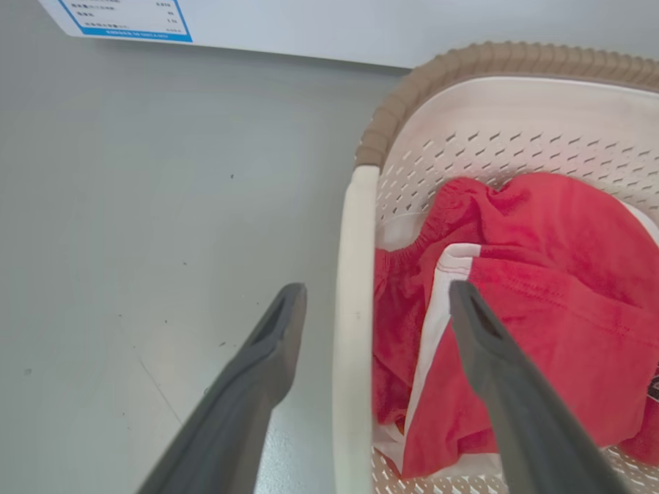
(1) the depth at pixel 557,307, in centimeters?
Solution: 18.9
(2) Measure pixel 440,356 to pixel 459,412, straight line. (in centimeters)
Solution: 3.4
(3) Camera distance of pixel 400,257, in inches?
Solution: 10.1
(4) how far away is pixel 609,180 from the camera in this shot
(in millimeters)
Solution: 217
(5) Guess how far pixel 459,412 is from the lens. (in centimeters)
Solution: 21.0
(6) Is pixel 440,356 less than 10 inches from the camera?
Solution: Yes
